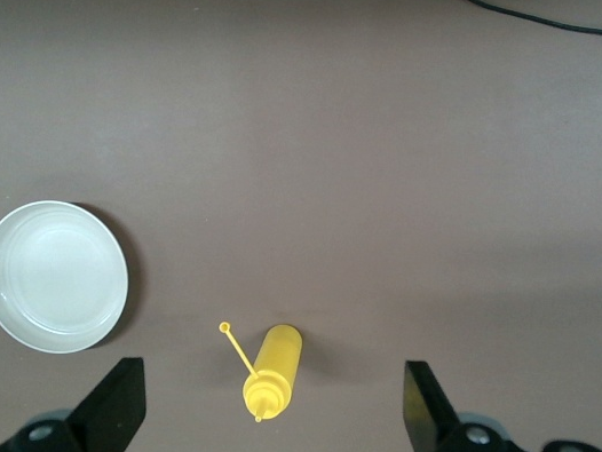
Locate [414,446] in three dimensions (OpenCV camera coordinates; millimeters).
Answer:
(34, 66, 134)

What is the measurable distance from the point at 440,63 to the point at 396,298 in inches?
11.32

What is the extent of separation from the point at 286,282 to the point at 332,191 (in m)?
0.128

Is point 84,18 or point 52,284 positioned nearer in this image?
point 84,18

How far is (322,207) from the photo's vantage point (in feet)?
1.795

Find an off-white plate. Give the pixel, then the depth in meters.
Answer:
(54, 276), 0.587 meters

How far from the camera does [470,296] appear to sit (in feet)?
1.775

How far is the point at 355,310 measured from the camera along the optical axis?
0.558 m

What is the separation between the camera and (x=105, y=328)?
57.1 centimetres

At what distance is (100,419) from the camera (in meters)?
0.120

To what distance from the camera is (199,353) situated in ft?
1.927

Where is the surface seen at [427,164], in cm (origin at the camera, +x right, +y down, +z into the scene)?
(15.2, -7.5, 52.8)

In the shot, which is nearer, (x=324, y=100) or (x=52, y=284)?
(x=324, y=100)

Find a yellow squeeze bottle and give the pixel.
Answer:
[270, 365]

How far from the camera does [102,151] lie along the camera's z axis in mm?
567

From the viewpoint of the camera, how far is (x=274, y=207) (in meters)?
0.553

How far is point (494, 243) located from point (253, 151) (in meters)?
0.314

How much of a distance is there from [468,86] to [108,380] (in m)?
0.503

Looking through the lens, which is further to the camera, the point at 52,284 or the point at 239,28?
the point at 52,284
